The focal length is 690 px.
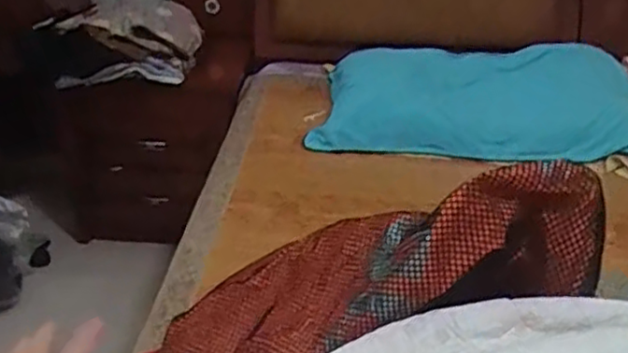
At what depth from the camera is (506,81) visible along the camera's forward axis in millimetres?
1565

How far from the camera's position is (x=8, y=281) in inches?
59.87

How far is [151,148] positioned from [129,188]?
12.8cm

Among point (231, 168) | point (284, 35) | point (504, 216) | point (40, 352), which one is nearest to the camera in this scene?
point (40, 352)

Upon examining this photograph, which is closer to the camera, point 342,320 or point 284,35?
point 342,320

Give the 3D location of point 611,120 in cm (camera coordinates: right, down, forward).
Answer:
(61.4, -11.7, 143.3)

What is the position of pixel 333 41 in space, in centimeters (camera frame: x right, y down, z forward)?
(4.9, -34.7, 178.4)

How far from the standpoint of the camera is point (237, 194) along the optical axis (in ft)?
4.12

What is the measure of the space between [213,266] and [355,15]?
92.0 centimetres

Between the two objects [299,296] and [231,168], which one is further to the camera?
[231,168]

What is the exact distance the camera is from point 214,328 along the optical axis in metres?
0.76

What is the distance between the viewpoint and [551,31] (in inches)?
68.29

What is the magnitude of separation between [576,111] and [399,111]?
366 millimetres

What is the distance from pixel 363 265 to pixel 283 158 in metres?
0.72

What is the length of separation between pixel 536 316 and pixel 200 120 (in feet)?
4.07

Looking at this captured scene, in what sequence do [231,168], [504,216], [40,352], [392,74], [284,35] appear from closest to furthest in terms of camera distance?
1. [40,352]
2. [504,216]
3. [231,168]
4. [392,74]
5. [284,35]

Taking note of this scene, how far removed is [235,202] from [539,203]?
0.69 metres

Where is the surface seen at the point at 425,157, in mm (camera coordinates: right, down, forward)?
(227, -39, 1406)

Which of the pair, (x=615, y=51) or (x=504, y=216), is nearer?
(x=504, y=216)

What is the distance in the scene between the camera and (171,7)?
67.85 inches

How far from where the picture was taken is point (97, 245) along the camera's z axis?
1781 mm

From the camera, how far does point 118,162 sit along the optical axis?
68.06 inches

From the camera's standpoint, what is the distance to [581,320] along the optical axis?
0.59 m
